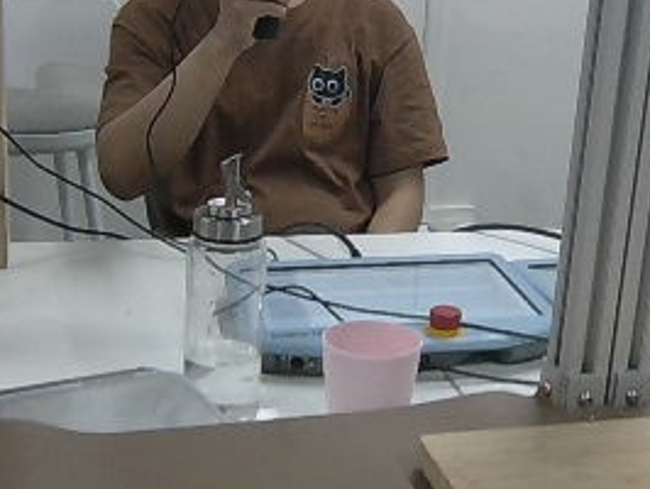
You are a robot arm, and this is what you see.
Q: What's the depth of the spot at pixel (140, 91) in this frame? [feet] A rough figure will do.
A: 5
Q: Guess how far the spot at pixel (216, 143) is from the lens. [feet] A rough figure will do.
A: 5
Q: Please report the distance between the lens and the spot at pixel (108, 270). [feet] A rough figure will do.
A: 4
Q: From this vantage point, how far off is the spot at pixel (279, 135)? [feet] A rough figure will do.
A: 5
